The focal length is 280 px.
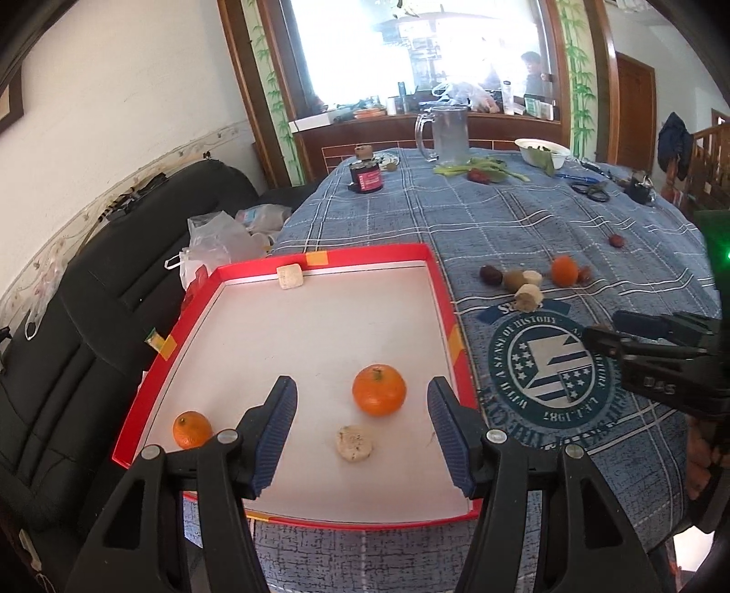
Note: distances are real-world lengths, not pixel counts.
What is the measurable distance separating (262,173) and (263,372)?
5.556 feet

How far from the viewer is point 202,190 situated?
3.238ft

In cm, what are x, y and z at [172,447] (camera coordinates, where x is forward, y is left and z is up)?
(16.4, 14.9, -10.9)

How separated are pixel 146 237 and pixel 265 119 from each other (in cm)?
90.8

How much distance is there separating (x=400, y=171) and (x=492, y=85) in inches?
30.34

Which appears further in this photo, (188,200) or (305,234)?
(188,200)

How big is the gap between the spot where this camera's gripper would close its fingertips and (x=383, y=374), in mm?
42

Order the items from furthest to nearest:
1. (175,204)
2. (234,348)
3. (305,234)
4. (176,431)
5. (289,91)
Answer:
(289,91), (175,204), (305,234), (234,348), (176,431)

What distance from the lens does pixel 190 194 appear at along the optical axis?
93.7 centimetres

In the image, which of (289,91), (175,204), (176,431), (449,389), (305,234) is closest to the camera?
(449,389)

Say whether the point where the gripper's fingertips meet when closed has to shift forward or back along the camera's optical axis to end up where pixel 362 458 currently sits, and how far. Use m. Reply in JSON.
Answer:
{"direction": "forward", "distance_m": 0.020}

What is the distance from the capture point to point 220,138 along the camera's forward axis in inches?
47.62

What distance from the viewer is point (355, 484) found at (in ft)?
0.474

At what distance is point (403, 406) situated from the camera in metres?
0.183

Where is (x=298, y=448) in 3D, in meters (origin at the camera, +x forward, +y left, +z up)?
(0.166, 0.042, -0.092)

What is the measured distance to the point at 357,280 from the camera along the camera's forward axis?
29.6cm

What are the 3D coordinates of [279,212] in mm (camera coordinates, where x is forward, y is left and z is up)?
(1015, 320, 373)

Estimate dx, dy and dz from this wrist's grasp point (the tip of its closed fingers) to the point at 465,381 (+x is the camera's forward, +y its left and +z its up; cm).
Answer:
(3.6, -6.6, -1.1)

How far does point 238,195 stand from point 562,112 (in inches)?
57.21

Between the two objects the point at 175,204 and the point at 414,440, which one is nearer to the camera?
the point at 414,440

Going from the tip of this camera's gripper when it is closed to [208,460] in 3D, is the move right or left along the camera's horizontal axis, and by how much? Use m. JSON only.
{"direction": "left", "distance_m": 0.042}

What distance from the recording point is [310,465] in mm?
156

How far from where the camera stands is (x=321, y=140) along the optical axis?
1.120 metres

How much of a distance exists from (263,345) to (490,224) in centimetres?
32.4

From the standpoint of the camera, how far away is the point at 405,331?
23.5cm

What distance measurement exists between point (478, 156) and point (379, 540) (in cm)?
74.1

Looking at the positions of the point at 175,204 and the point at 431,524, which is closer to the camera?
the point at 431,524
